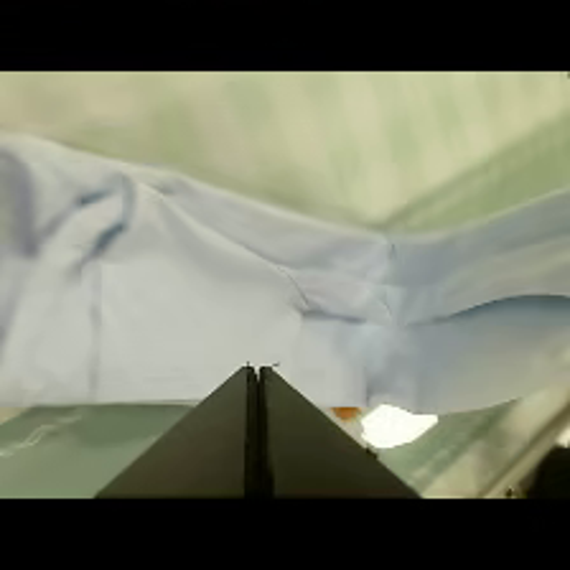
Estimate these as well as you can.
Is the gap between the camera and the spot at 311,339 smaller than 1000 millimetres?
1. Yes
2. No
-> 1
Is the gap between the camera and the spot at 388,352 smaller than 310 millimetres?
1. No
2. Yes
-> 1
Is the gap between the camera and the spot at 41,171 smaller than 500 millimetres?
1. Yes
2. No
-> 1
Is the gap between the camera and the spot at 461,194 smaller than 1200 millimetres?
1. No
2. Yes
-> 2
